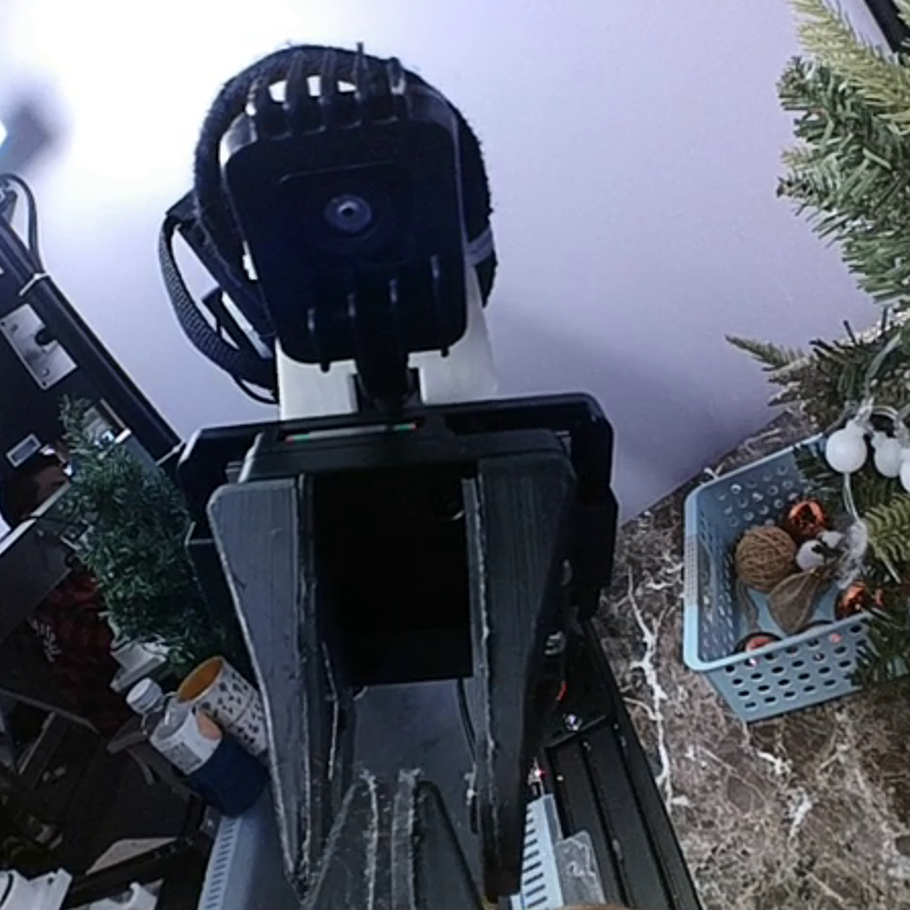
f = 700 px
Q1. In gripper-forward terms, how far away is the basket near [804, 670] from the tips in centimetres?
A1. 22.9 cm

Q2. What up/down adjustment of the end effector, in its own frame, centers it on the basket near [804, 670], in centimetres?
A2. 20.6 cm down

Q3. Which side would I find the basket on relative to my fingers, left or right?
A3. right

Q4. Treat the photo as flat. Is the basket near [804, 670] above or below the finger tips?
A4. above

